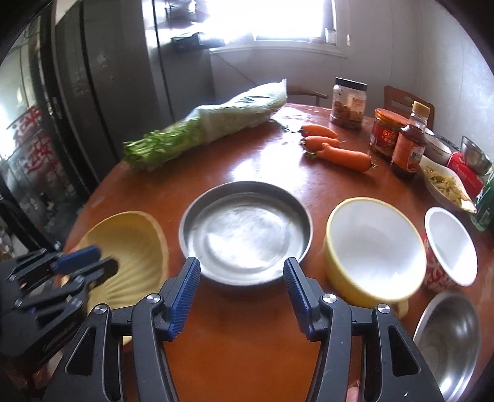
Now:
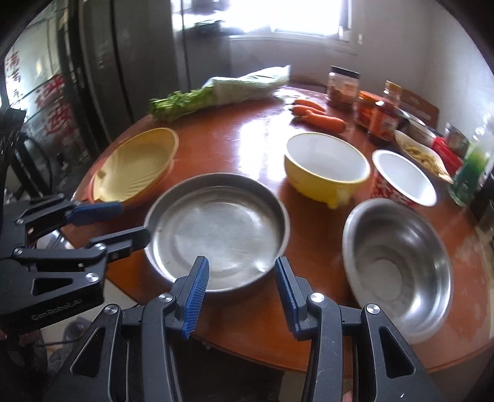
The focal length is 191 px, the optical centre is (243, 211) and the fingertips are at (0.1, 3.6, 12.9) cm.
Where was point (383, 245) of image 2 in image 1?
[431, 330]
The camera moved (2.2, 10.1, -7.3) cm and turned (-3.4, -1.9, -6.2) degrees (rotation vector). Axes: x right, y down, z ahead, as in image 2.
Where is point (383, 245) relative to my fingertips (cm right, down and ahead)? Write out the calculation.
Match in image 1: (431, 330)
Lens distortion: too large to triangulate
Depth ≈ 16.5 cm
Right of the camera ≈ 15.3 cm
Down from the camera ≈ 3.7 cm
From the fingertips = (right, down, depth) − fingertips = (15.3, 3.7, 16.5) − (0.1, 3.6, 12.9) = (15.2, 0.1, 3.6) cm
Is that point where the fingertips would close? no
